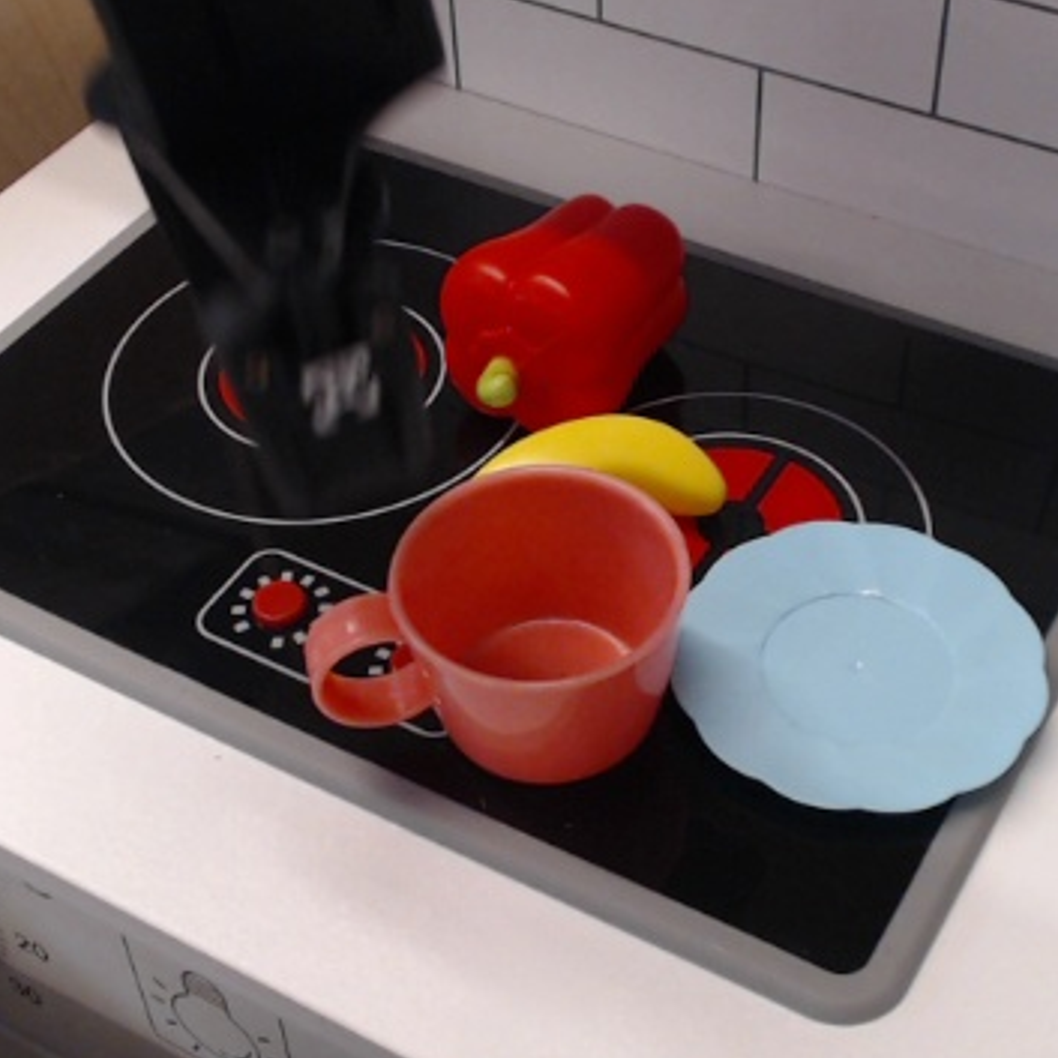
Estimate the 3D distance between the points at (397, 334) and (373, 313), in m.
0.006
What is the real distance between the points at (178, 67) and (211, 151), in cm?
1.5
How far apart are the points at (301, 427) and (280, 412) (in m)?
0.016
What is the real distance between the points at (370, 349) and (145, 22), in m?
0.057
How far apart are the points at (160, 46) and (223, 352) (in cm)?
4.4
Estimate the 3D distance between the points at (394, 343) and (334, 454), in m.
0.031
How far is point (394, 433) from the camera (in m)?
0.308
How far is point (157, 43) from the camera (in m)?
0.261
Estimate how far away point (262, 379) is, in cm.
27.6
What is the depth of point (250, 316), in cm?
27.3
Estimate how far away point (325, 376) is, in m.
0.270
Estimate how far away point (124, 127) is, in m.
0.283
